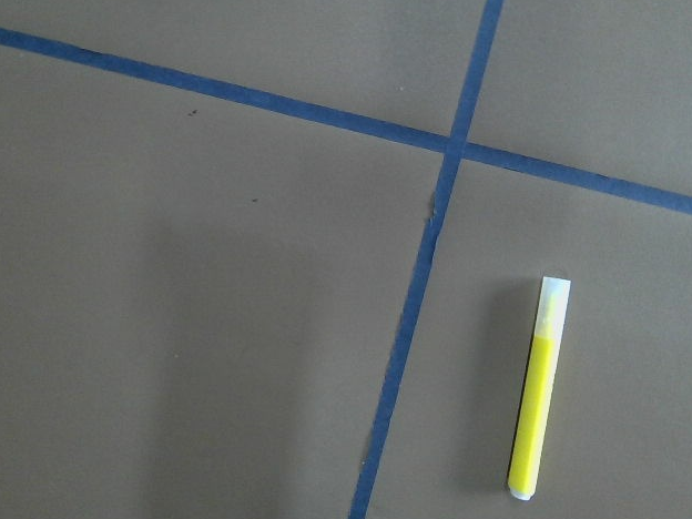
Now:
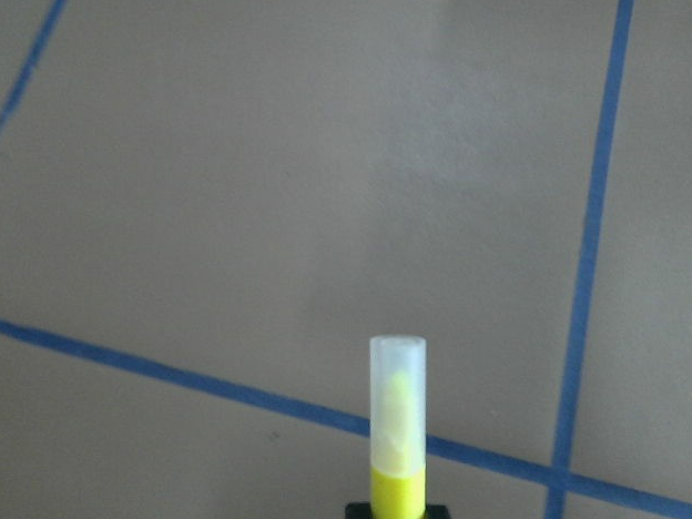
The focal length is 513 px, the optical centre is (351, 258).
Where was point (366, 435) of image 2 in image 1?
[283, 111]
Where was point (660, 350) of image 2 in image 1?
[563, 31]
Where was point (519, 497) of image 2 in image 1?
[419, 163]
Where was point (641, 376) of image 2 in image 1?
[542, 55]
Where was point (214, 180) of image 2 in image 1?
out of view
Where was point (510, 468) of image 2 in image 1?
[413, 138]
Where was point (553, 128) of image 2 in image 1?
out of view
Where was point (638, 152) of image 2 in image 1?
out of view
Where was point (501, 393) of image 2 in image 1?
[410, 71]
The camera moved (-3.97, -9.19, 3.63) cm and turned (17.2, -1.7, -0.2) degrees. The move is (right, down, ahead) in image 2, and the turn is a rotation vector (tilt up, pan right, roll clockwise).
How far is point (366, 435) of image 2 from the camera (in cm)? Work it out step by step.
In image 1: (283, 111)
Lens distortion: small
Without the rotation = (283, 111) rotated by (-17.2, 1.7, 0.2) degrees = (301, 269)
Shift in y = 269 - 435 = -166 px
Pixels from centre = 269 - 258 = 11 px
Depth = (focal length * move down - pixels from centre * move ahead) / shift = (513 * (-9.19) - 11 * 3.63) / (-166) = (-4714.47 - 39.93) / (-166) = -4754.4 / (-166) = 28.6 cm
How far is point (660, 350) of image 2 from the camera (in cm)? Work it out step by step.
In image 1: (563, 31)
Lens distortion: small
Without the rotation = (563, 31) rotated by (-17.2, 1.7, 0.2) degrees = (564, 197)
Shift in y = 197 - 350 = -153 px
Pixels from centre = 197 - 258 = -61 px
Depth = (focal length * move down - pixels from centre * move ahead) / shift = (513 * (-9.19) - (-61) * 3.63) / (-153) = (-4714.47 - (-221.43)) / (-153) = -4493.04 / (-153) = 29.4 cm
